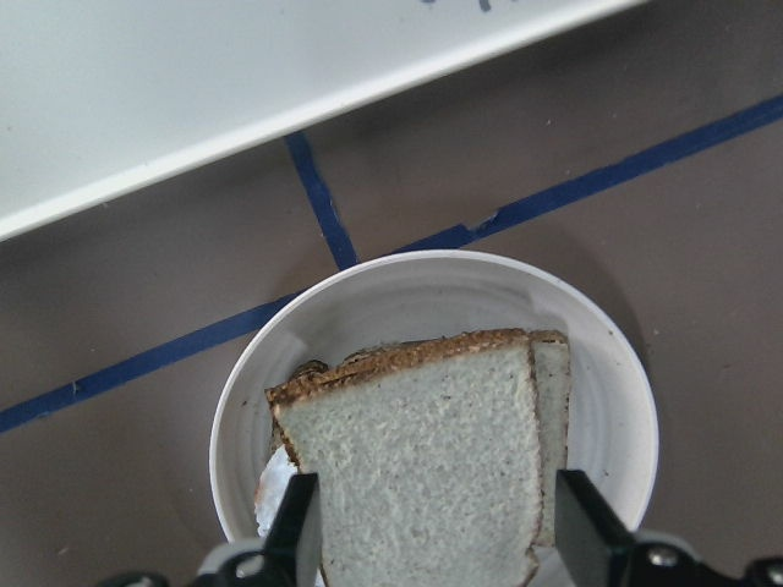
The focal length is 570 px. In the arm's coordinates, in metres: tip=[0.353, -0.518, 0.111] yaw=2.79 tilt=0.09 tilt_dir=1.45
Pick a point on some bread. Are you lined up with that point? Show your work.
Bread: at (420, 439)
Spot straight below the gripper: (420, 409)
Offset right in the picture ~ -0.001 m
Offset up in the picture ~ -0.013 m
Picture right, in the arm's axes = (cos(yaw), sin(yaw)) = (cos(2.79), sin(2.79)) = (-0.939, 0.344)
Picture up, in the arm's axes = (-sin(yaw), cos(yaw)) = (-0.344, -0.939)
Move = offset right * picture right + offset up * picture up = -0.001 * (-0.939, 0.344) + (-0.013) * (-0.344, -0.939) = (0.005, 0.012) m
New position = tip + move = (0.353, -0.518) + (0.005, 0.012) = (0.358, -0.506) m
Distance to move = sqrt(0.005**2 + 0.012**2) = 0.013 m
Lined up (within 0.02 m)? 0.013 < 0.02, so yes
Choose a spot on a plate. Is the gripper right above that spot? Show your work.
Plate: at (409, 296)
Spot straight below the gripper: (420, 409)
Offset right in the picture ~ -0.003 m
Offset up in the picture ~ 0.041 m
Picture right, in the arm's axes = (cos(yaw), sin(yaw)) = (cos(2.79), sin(2.79)) = (-0.939, 0.344)
Picture up, in the arm's axes = (-sin(yaw), cos(yaw)) = (-0.344, -0.939)
Move = offset right * picture right + offset up * picture up = -0.003 * (-0.939, 0.344) + 0.041 * (-0.344, -0.939) = (-0.011, -0.040) m
New position = tip + move = (0.353, -0.518) + (-0.011, -0.040) = (0.342, -0.558) m
Distance to move = sqrt((-0.011)**2 + (-0.040)**2) = 0.041 m
Lined up (within 0.02 m)? 0.041 >= 0.02, so no
